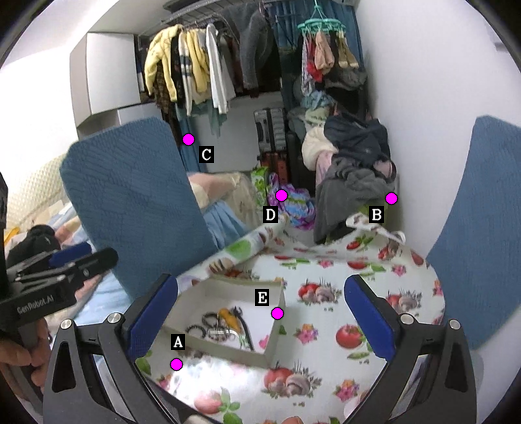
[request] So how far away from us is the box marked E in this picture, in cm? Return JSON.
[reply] {"value_cm": 36.0}
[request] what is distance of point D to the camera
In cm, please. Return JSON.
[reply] {"value_cm": 163.2}
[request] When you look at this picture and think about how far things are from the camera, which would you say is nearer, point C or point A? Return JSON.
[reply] {"value": "point A"}
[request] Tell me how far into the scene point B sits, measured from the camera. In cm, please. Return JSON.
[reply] {"value_cm": 101.6}
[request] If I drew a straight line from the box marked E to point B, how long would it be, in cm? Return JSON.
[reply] {"value_cm": 105.5}
